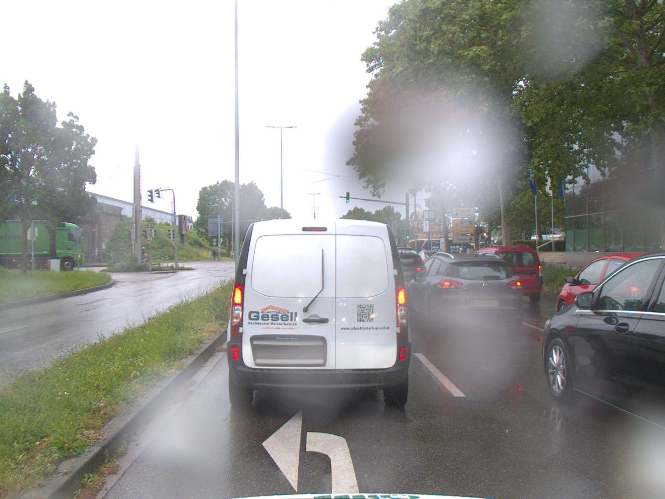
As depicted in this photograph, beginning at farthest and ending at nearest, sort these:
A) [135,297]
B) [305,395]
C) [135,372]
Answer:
[135,297] > [135,372] > [305,395]

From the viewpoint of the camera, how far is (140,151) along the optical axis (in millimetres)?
52443

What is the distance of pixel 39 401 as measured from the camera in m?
5.62

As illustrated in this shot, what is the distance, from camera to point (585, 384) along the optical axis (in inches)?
255

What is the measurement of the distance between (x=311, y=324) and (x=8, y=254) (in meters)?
50.2

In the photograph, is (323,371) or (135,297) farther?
(135,297)

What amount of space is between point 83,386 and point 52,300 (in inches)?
763

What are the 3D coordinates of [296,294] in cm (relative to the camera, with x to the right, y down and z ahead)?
(-32, 38, 601)

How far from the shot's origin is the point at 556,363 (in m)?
7.14

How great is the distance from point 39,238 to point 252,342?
165 feet

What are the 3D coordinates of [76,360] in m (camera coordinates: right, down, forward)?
(-3.22, 1.33, 8.45)

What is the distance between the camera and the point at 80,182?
3180 cm

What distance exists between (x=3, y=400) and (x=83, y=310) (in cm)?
1408

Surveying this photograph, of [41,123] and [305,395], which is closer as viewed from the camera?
[305,395]

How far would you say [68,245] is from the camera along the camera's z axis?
173ft

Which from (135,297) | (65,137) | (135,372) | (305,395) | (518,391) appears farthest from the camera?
(65,137)

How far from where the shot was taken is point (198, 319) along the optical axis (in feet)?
36.7

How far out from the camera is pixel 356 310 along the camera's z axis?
6029mm

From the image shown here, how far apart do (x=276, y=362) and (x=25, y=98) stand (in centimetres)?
2952

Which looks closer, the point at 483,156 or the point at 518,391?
the point at 518,391

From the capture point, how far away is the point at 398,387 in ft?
19.5

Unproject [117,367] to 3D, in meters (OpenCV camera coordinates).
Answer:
(-2.32, 1.22, 7.26)

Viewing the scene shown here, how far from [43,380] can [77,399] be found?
1.24 metres
